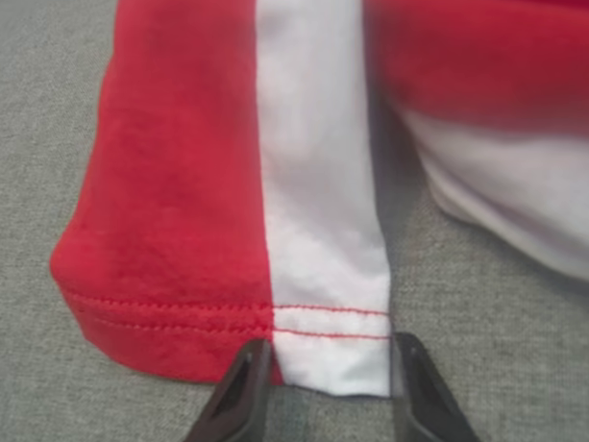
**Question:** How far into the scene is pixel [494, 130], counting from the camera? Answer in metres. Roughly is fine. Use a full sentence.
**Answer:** The depth of pixel [494, 130] is 0.08 metres.

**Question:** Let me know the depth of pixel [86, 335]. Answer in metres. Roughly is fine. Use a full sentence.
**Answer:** Seen from the camera, pixel [86, 335] lies at a depth of 0.12 metres.

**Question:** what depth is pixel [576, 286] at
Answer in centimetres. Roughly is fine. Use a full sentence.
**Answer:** In this image, the depth of pixel [576, 286] is roughly 8 centimetres.

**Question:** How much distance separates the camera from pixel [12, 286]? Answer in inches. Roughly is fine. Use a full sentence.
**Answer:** The range from the camera to pixel [12, 286] is 6 inches.

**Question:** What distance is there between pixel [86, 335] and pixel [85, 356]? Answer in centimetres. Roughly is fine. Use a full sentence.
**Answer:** Between pixel [86, 335] and pixel [85, 356], the distance is 1 centimetre.

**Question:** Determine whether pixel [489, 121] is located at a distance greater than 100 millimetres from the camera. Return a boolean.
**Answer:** false

